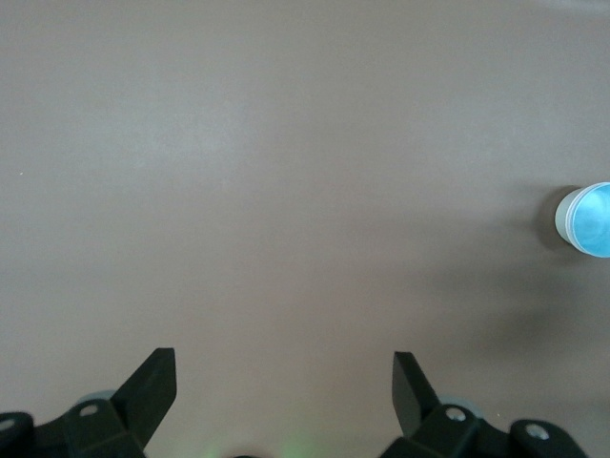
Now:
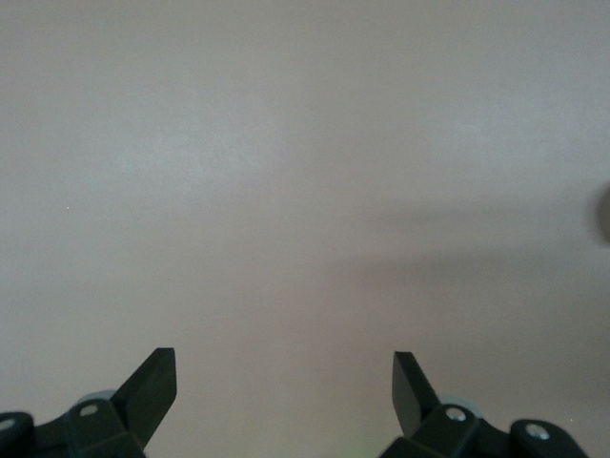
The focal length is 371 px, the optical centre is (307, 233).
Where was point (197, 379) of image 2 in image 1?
[140, 352]
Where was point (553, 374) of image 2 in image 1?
[483, 371]
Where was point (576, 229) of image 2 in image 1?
[514, 233]
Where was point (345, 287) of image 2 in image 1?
[289, 273]
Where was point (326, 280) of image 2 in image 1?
[271, 264]
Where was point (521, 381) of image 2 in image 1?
[453, 375]
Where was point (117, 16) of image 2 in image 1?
out of view
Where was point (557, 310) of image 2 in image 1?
[491, 310]
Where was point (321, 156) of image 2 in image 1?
[274, 143]
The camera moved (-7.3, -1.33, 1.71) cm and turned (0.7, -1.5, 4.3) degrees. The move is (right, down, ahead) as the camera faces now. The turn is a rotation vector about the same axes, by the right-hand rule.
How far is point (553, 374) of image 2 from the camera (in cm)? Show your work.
Match in image 1: (483, 371)
Lens distortion: small
Corrected for the turn = (483, 371) rotated by (-0.7, 1.5, -4.3) degrees = (506, 364)
Disparity in x = 506 - 553 = -47 px
Pixels from centre = 506 - 307 = 199 px
Depth = (focal length × move right - pixels from centre × move ahead) / disparity = (371 × (-7.3) - 199 × 1.71) / (-47) = (-2708.3 - 340.29) / (-47) = -3048.59 / (-47) = 64.9 cm
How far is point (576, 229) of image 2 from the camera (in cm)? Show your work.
Match in image 1: (514, 233)
Lens distortion: small
Corrected for the turn = (514, 233) rotated by (-0.7, 1.5, -4.3) degrees = (526, 221)
Disparity in x = 526 - 576 = -50 px
Pixels from centre = 526 - 307 = 219 px
Depth = (focal length × move right - pixels from centre × move ahead) / disparity = (371 × (-7.3) - 219 × 1.71) / (-50) = (-2708.3 - 374.49) / (-50) = -3082.79 / (-50) = 61.7 cm
